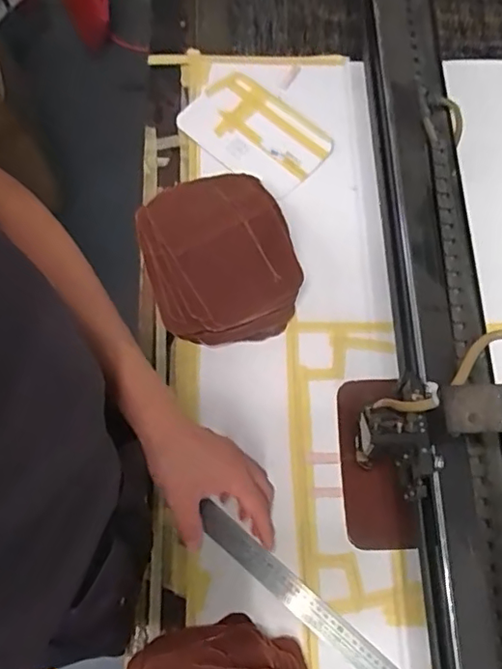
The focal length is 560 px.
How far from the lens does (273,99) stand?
82.7 cm

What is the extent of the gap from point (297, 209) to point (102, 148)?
49.65 inches

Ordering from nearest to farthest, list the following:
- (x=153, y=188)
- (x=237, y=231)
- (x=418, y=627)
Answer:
(x=418, y=627), (x=237, y=231), (x=153, y=188)

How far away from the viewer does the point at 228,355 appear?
684 mm

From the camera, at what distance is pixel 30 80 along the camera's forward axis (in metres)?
1.88

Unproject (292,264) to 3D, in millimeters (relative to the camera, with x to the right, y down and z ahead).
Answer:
(54, -78, 684)

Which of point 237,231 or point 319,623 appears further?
point 237,231

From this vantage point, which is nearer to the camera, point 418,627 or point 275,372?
point 418,627

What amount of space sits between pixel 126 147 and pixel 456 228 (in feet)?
4.68

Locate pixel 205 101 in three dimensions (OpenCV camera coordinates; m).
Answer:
(-0.057, -0.315, 0.837)

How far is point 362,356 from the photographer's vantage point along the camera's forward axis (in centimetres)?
67.7

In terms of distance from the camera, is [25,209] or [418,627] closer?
[25,209]

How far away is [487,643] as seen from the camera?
42.7 cm

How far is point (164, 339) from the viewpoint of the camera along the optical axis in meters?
0.68

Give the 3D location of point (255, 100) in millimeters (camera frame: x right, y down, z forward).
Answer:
(13, -317, 831)

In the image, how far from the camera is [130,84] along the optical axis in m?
1.76

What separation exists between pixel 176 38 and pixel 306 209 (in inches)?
12.65

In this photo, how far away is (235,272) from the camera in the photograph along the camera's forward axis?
2.231ft

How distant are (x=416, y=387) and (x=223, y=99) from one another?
0.54 metres

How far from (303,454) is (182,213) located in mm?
323

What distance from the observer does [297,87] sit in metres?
0.84

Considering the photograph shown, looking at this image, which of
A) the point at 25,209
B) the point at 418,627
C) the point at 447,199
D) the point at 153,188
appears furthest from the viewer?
the point at 153,188

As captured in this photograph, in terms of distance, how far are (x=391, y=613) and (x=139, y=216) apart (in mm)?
548
